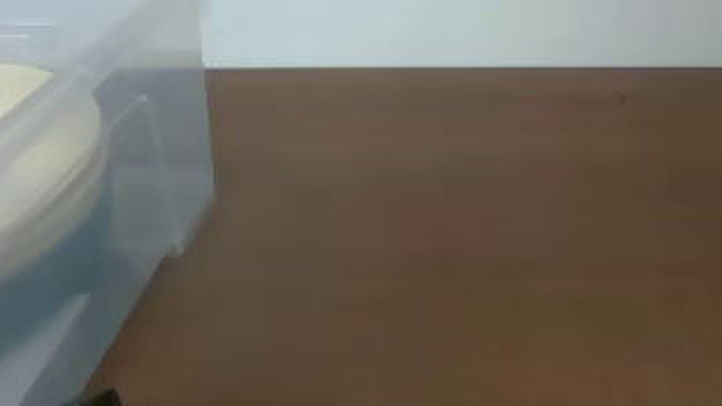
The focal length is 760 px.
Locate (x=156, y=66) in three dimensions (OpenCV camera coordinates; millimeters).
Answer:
(-94, -65, 373)

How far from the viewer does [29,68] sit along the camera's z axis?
0.441 meters

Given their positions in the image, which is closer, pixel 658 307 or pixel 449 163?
pixel 658 307

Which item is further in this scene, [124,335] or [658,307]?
[124,335]

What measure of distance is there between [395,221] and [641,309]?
0.485 ft

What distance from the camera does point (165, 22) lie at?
37.4 cm

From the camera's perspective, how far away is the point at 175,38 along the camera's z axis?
0.387 m

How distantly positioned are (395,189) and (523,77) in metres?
0.187

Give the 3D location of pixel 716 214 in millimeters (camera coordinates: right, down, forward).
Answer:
(206, 8, 412)

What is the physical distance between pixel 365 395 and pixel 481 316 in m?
0.070

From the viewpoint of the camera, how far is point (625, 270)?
379 mm

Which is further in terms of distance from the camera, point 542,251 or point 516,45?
point 516,45

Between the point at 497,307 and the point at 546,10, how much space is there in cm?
30.3

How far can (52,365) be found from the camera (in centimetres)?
35.8

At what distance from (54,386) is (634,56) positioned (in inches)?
18.29

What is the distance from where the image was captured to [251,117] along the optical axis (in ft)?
1.852

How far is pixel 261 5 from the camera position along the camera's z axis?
1.996 feet

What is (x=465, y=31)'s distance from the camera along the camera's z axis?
59.4 cm

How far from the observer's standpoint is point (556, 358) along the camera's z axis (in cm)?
33.3

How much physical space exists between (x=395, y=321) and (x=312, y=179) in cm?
14.5

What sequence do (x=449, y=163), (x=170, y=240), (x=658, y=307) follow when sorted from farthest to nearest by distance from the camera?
(x=449, y=163), (x=170, y=240), (x=658, y=307)

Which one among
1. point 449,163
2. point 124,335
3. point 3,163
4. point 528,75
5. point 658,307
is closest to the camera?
point 3,163

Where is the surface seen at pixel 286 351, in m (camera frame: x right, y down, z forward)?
(-0.031, 0.067, 0.358)
